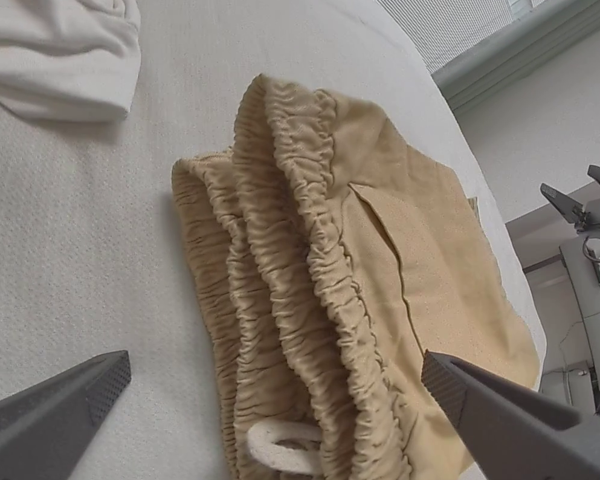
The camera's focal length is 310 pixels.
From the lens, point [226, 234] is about 4.1 inches away.
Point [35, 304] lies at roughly 2.7 inches from the camera.
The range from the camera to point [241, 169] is 3.7 inches.
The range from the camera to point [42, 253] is 2.9 inches.
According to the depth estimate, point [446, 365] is 3.4 inches from the camera.
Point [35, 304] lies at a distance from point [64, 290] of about 0.4 inches.
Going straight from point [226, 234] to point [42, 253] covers 2.3 inches.
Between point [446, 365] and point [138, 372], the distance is 3.6 inches.
